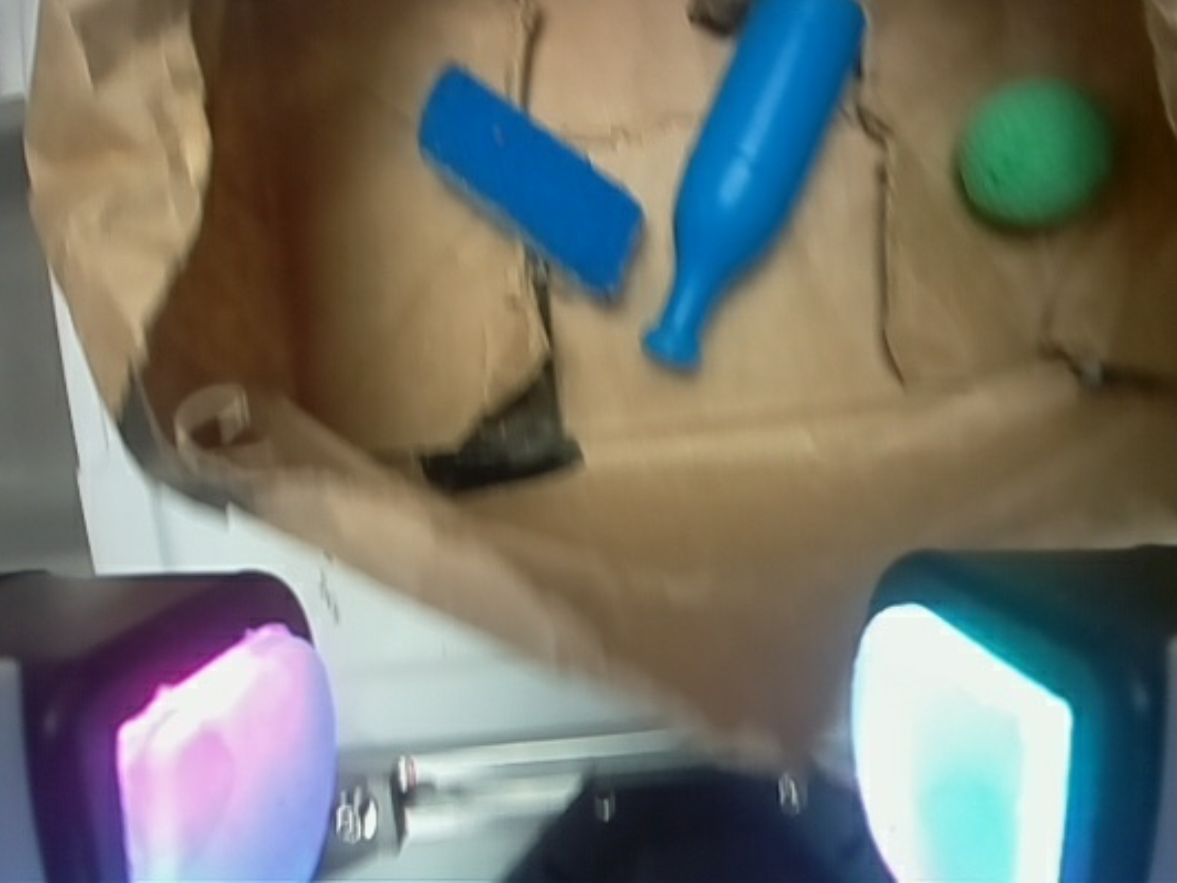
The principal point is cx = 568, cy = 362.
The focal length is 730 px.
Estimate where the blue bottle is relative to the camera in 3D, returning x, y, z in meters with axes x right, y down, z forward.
[0.063, -0.089, 0.194]
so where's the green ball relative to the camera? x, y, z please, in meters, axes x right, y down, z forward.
[0.125, -0.058, 0.188]
